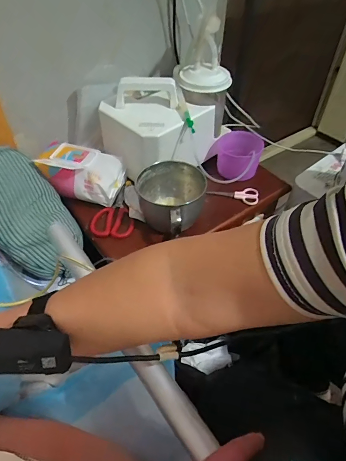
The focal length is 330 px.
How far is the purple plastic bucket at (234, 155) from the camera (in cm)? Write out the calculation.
Edges: (210, 149), (263, 149)
True size ≈ 12.5 cm
Size in the image = 263 - 210 = 53 px
Depth = focal length · true size / size in the image = 330 · 12.5 / 53 = 77.8 cm
